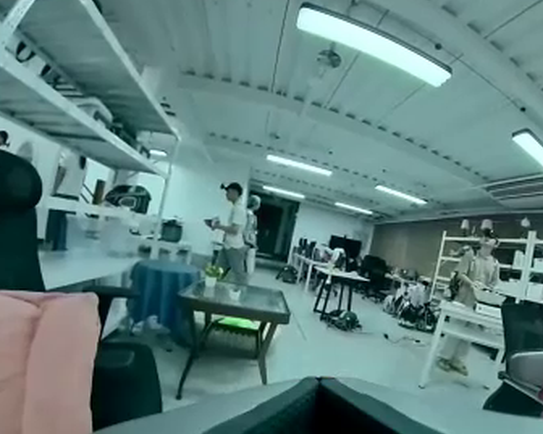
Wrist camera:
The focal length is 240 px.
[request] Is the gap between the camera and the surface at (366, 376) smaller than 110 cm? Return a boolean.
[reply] false
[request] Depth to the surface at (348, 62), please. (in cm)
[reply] 222.4 cm
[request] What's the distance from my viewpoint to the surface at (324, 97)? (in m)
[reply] 2.979 m
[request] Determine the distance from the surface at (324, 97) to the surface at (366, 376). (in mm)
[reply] 3219 mm
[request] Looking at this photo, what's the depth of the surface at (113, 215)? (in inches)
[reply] 62.1 in
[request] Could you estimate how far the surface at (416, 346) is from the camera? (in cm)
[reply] 262.3 cm
